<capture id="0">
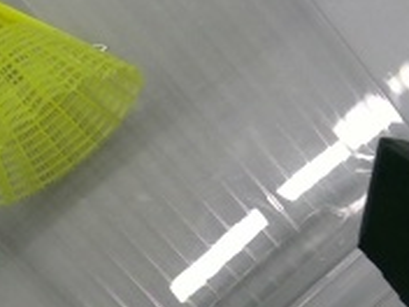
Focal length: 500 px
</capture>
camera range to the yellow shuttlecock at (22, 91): 5 inches.
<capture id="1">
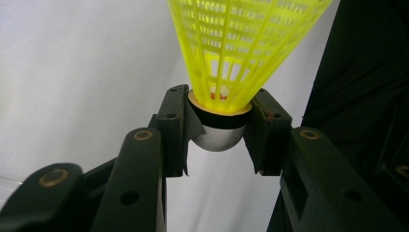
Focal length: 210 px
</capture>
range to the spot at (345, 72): 11 inches.
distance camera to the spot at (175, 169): 3 inches.
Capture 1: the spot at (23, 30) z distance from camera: 6 inches.
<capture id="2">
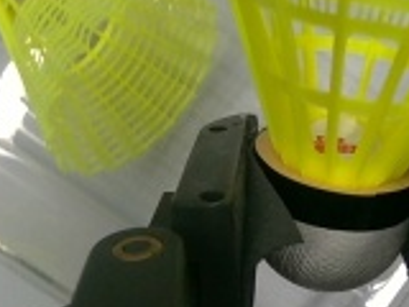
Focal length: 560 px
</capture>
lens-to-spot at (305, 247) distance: 4 inches.
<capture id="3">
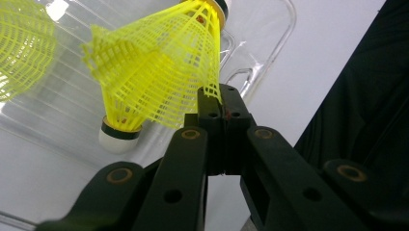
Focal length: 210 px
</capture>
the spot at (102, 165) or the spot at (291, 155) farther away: The spot at (102, 165).
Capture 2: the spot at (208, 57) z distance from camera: 8 inches.
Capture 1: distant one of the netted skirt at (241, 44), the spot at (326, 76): The spot at (326, 76).
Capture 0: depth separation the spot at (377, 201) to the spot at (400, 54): 4 inches.
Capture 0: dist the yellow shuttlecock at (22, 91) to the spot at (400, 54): 6 inches.
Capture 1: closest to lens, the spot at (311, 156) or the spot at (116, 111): The spot at (311, 156).
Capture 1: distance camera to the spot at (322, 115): 11 inches.
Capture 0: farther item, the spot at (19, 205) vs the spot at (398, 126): The spot at (398, 126).
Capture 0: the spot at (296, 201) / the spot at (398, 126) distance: 2 inches.
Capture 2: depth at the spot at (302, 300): 8 inches.
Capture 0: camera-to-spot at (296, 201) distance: 8 inches.
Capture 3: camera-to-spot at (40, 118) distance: 6 inches.
